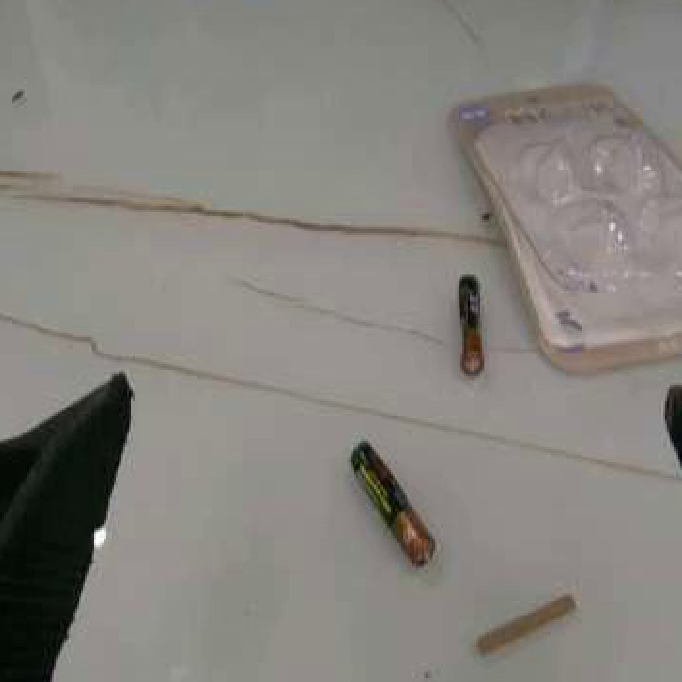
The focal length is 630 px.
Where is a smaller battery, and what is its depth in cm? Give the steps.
Position in the image: (467, 326)
Edges: (467, 274), (473, 376)
Span in pixels = sqrt((473 - 467)^2 + (376 - 274)^2) = 102 px
Actual span: about 4.3 cm
Depth = focal length * actual span / span in pixels = 630 * 4.3 / 102 = 26.6 cm
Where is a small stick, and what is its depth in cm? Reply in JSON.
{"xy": [524, 627], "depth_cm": 20.5}
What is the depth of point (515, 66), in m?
0.427
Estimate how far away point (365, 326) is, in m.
0.294
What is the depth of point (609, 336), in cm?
27.0
